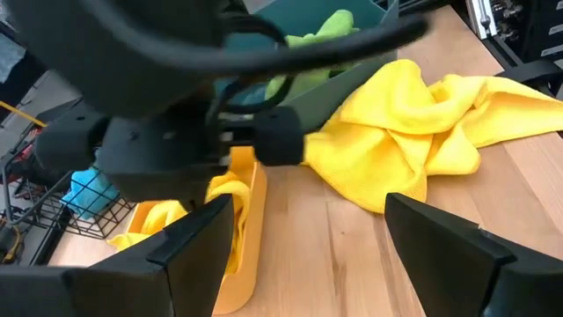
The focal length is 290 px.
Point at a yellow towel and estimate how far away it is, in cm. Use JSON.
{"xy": [405, 132], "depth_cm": 29.9}
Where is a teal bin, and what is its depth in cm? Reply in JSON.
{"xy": [300, 16], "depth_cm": 43.9}
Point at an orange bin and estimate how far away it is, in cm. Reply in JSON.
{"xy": [239, 282], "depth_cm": 27.2}
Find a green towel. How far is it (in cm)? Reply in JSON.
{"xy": [337, 27], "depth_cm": 35.0}
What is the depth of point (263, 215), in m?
0.36
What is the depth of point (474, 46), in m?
0.38
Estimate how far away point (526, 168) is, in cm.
26.3
